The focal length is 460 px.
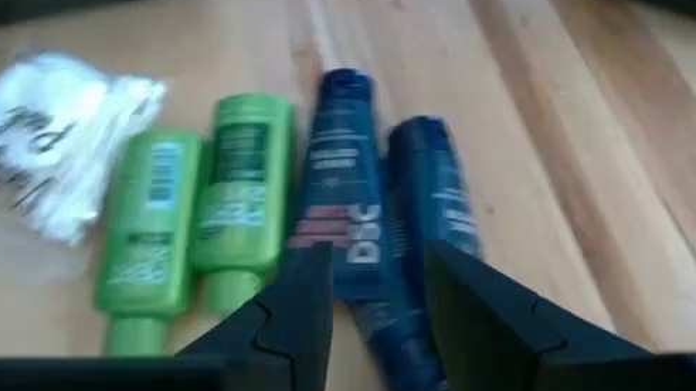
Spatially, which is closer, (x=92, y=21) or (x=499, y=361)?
(x=499, y=361)

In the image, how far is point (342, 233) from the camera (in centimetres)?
17.7

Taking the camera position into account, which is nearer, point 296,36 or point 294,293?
point 294,293

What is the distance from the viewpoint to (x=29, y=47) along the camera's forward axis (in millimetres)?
257

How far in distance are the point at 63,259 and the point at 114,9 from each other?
0.154 meters

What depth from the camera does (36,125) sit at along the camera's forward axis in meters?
0.204

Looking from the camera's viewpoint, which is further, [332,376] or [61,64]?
[61,64]

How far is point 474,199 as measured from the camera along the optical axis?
207 millimetres

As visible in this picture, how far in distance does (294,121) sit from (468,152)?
0.083 metres

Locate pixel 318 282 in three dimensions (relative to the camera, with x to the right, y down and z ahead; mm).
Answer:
(-5, 15, 82)

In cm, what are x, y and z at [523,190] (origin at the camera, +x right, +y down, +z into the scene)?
(7.9, -0.2, 20.8)

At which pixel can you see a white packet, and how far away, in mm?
(50, 148), 201 mm

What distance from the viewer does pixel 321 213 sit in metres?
0.182

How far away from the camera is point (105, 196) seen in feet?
0.669

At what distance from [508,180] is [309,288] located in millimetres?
155

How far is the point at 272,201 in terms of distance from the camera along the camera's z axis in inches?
7.43

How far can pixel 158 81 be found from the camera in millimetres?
223

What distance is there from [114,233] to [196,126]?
70 mm
